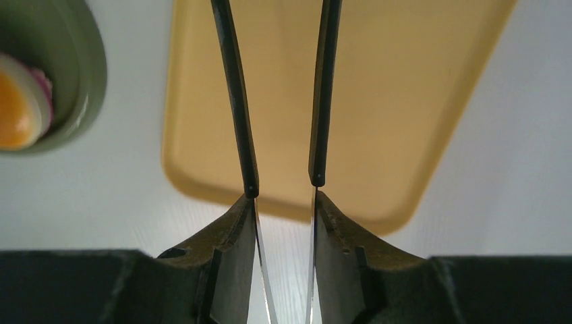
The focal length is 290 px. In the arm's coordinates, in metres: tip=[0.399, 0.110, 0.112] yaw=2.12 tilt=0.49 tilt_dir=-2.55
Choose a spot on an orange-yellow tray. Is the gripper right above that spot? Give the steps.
Orange-yellow tray: pixel (405, 101)
Where the gripper would land: (288, 134)
Gap right in the picture ≈ 0.091 m
Gap up in the picture ≈ 0.029 m
Picture right, in the arm's axes = (cos(yaw), sin(yaw)) = (cos(2.12), sin(2.12)) = (-0.522, 0.853)
Picture up, in the arm's axes = (-sin(yaw), cos(yaw)) = (-0.853, -0.522)
Move = gap right * picture right + gap up * picture up = 0.091 * (-0.522, 0.853) + 0.029 * (-0.853, -0.522) = (-0.072, 0.062) m
New position = tip + move = (0.399, 0.110) + (-0.072, 0.062) = (0.327, 0.172) m
Distance to move = sqrt((-0.072)^2 + 0.062^2) = 0.095 m
Lined up (within 0.02 m)? 0.095 >= 0.02, so no
